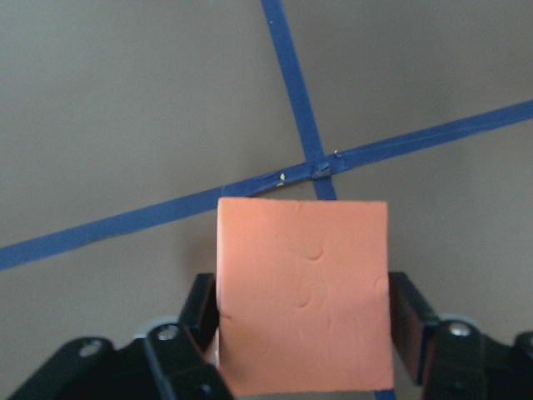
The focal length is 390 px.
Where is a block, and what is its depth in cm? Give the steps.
Location: (302, 278)
Edges: (218, 297), (387, 291)
Size in the image = sqrt((387 - 218)**2 + (297 - 291)**2) = 169 px
Real size ~ 5.9 cm
Distance = focal length * real size / size in the image = 390 * 5.9 / 169 = 13.6 cm
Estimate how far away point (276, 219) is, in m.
0.136
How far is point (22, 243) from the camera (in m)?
0.183
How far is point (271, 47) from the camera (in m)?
0.205
